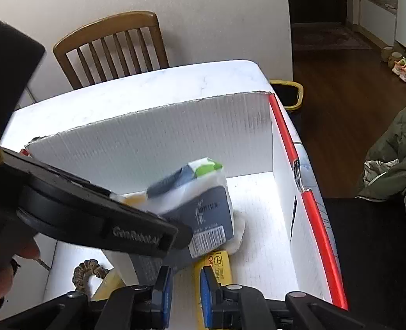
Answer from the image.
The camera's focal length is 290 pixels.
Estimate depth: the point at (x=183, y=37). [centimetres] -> It's roughly 120 centimetres from the lens.
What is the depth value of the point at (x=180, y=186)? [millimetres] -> Somewhere near 214 millimetres.
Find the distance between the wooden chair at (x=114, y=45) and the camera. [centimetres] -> Its depth is about 112 centimetres.
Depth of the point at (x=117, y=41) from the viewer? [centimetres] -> The camera is 111 centimetres from the point at (x=117, y=41).
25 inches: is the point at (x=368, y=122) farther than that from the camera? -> Yep
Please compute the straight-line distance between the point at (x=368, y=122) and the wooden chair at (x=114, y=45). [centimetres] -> Approximately 139 centimetres.
